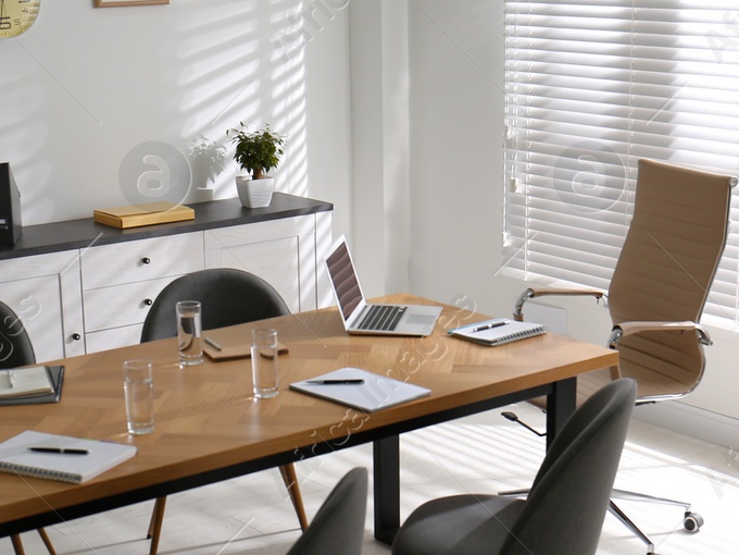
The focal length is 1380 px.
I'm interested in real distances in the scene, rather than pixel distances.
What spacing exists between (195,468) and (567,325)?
3210 millimetres

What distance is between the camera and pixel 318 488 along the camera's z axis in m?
5.05

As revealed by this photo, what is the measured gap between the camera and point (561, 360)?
3.89 m

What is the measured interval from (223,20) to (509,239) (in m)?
1.64

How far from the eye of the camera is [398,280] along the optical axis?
705 cm

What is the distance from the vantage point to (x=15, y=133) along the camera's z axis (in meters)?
5.77

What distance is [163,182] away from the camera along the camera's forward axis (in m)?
6.19

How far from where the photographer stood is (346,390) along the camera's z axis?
3592 mm

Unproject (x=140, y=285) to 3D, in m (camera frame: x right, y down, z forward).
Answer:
(-0.95, 0.04, 5.75)

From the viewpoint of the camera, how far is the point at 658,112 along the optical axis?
568cm

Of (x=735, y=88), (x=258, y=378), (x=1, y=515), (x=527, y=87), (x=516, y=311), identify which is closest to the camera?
(x=1, y=515)

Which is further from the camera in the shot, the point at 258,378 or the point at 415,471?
the point at 415,471

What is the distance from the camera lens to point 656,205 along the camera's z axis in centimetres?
490

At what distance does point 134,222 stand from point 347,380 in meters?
2.33

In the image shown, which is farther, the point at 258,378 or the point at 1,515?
the point at 258,378

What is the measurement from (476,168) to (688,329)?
7.19ft

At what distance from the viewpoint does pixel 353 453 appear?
5.36m

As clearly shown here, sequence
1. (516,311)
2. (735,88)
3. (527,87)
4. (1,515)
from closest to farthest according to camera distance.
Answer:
(1,515), (516,311), (735,88), (527,87)

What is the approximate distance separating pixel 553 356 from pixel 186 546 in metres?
1.44

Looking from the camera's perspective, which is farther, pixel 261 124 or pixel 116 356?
pixel 261 124

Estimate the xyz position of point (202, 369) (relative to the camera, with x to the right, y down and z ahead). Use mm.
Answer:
(-468, 258, 3860)

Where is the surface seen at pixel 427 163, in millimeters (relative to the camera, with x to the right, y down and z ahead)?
(286, -552, 6837)

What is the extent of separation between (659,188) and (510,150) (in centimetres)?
157
